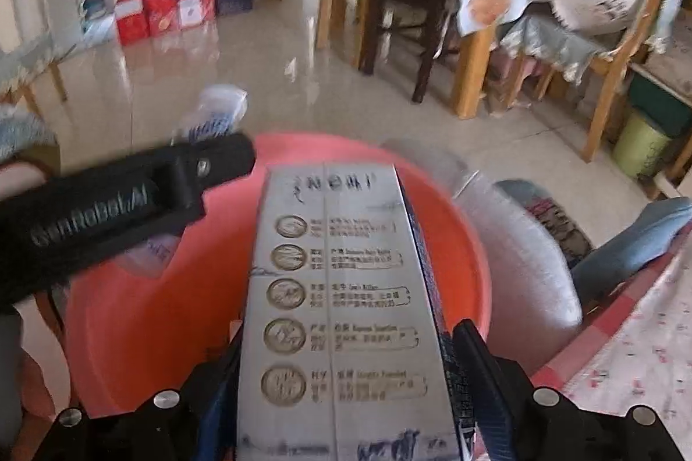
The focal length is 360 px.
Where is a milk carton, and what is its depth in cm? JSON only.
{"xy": [347, 427], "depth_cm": 7.7}
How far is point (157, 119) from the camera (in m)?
1.236
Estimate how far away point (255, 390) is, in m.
0.081
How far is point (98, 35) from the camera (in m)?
2.044
